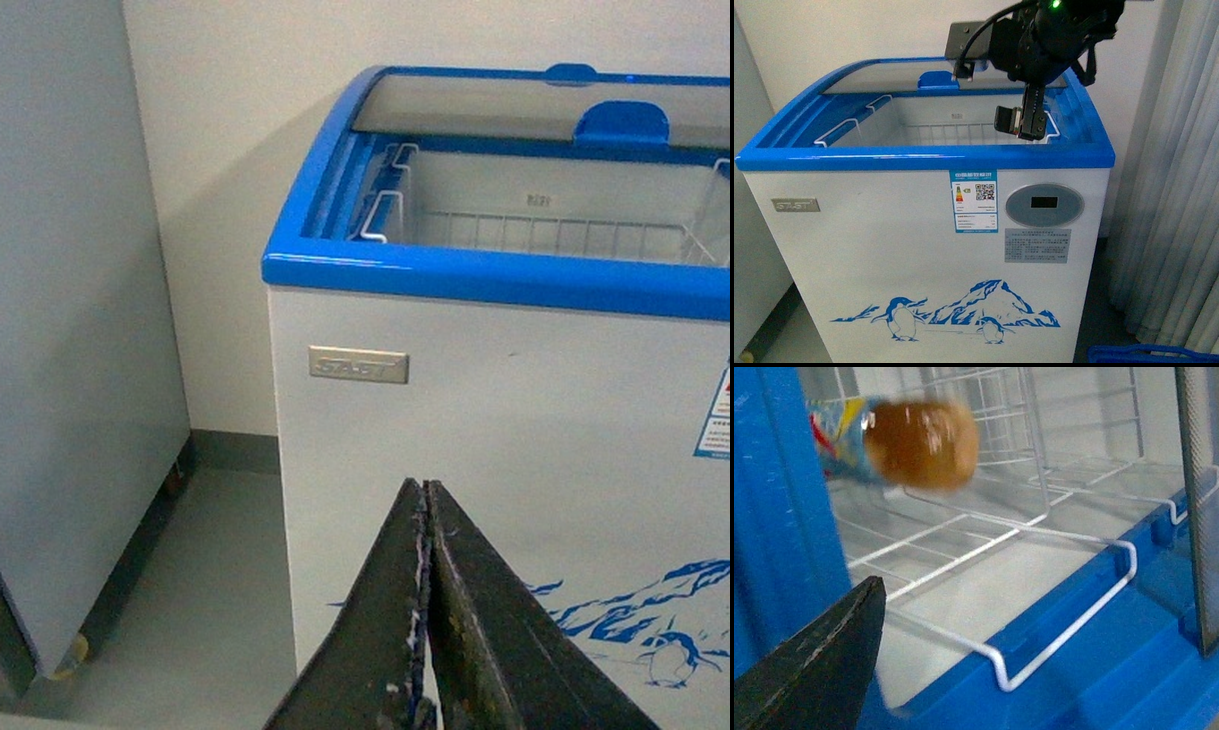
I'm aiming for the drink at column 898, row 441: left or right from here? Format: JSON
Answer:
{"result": "left"}
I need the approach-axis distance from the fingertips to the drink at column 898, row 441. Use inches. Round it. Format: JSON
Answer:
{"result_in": 8}
